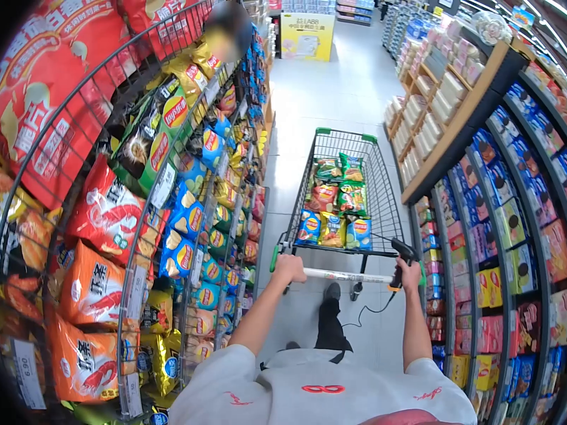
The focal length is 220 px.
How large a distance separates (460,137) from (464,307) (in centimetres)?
107.0

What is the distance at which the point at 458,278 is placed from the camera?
1.045 metres

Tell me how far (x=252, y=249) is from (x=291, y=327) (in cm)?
62.0

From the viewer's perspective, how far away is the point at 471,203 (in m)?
0.968

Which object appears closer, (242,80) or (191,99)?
(191,99)

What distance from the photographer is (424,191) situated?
4.985ft

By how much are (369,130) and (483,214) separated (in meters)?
1.693

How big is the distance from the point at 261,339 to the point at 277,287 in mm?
136

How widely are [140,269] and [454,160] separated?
1.702 meters

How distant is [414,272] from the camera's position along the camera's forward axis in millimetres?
553

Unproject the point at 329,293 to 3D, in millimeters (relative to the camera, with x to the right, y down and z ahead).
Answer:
(313, 568, 1423)

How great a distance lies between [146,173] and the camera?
344 mm

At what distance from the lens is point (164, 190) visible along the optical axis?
1.305 feet

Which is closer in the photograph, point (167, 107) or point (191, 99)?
point (167, 107)

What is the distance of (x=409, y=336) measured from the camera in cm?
42.5

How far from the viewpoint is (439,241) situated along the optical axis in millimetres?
1342

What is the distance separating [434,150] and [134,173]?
1.678 metres

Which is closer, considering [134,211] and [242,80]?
[134,211]

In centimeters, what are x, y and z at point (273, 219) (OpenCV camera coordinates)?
(-8.2, 5.7, 174.7)

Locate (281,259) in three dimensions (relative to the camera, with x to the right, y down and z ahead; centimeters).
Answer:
(-0.5, 13.7, 62.9)

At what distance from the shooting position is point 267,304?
1.577ft

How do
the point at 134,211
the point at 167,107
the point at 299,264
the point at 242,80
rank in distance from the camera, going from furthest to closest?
the point at 242,80 → the point at 299,264 → the point at 167,107 → the point at 134,211

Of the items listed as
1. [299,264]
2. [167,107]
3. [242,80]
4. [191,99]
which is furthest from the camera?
[242,80]
